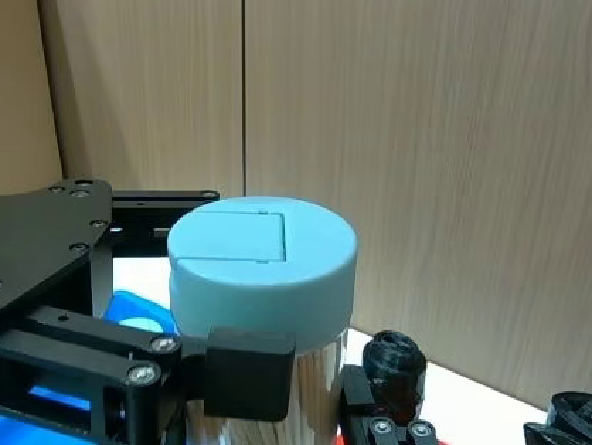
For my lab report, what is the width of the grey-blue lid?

4.2 centimetres

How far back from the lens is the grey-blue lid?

12.2 centimetres

